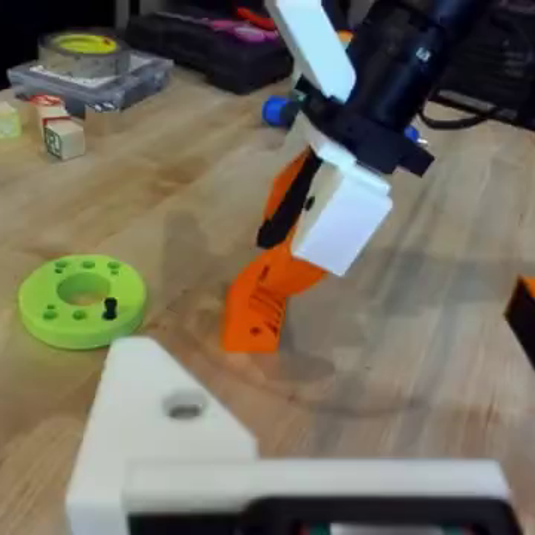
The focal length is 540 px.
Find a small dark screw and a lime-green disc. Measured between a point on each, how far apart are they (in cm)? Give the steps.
Small dark screw: at (110, 299), depth ≈ 37.4 cm
Lime-green disc: at (80, 296), depth ≈ 40.8 cm
Difference across the image ≈ 3.2 cm
Depth difference = 40.8 − 37.4 = 3.4 cm
Distance = √(difference across the image² + depth difference²) = √(3.2² + 3.4²) = 4.7 cm
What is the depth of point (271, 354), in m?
0.393
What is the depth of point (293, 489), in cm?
8.9
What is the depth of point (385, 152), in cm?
29.3
